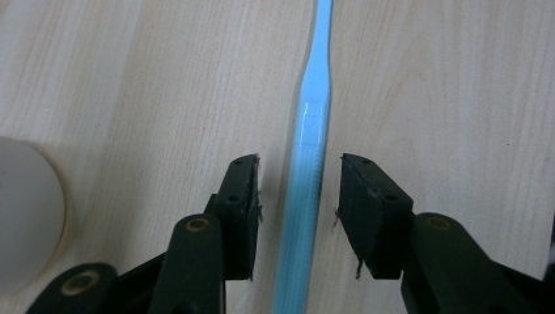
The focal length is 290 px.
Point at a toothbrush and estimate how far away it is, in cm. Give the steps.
Pixel: (310, 123)
Endpoints: (292, 155), (322, 159)
Size in pixels = sqrt((322 - 292)**2 + (159 - 155)**2) = 30 px
Physical size ~ 1.2 cm
Distance from the camera = focal length * physical size / size in pixels = 290 * 1.2 / 30 = 11.6 cm
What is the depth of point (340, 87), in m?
0.122
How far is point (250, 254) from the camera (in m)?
0.075
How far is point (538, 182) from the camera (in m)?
0.114
